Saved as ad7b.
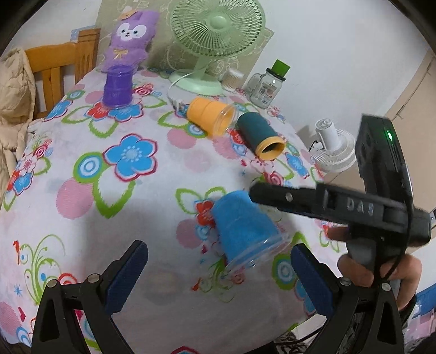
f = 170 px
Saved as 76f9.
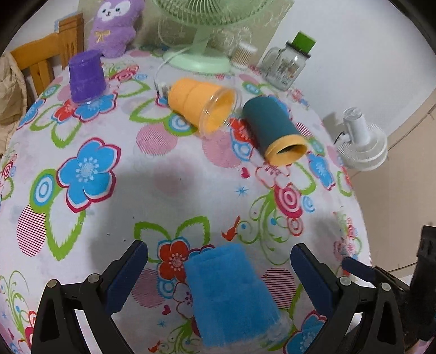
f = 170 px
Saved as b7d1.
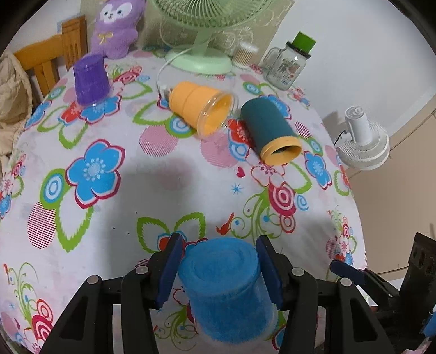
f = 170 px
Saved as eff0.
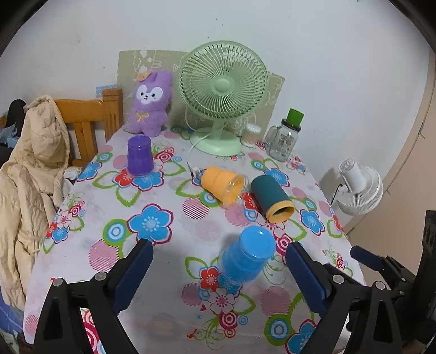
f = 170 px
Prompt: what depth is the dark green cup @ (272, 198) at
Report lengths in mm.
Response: around 339 millimeters

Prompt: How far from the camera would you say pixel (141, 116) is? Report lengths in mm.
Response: around 487 millimeters

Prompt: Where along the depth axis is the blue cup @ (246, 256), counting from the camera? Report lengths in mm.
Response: around 201 millimeters

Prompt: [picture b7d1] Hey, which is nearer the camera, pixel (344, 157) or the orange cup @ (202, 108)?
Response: the orange cup @ (202, 108)

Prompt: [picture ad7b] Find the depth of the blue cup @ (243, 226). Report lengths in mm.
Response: around 164 millimeters

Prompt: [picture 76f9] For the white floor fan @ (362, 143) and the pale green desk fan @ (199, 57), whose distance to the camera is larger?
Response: the white floor fan

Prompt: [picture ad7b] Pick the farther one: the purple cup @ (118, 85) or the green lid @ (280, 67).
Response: the green lid

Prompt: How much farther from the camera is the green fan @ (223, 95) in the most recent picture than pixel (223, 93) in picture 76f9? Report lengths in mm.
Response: 185 millimeters

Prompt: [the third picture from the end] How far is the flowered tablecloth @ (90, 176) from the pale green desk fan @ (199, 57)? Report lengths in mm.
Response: around 348 millimeters

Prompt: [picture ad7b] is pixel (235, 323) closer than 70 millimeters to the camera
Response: no

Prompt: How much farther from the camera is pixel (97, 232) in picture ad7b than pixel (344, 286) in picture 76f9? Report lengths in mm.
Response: 96 millimeters

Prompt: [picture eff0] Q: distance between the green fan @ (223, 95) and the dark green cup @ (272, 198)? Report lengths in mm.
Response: around 258 millimeters

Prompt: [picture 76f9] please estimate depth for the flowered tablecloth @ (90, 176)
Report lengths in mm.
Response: around 155 millimeters

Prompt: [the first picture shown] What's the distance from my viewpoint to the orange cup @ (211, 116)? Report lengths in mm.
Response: around 291 millimeters

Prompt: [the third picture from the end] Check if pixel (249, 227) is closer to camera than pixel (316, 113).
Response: yes

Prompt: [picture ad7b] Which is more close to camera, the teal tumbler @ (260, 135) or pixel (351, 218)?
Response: pixel (351, 218)

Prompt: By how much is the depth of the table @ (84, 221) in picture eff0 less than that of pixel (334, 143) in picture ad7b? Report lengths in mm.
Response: 466 millimeters

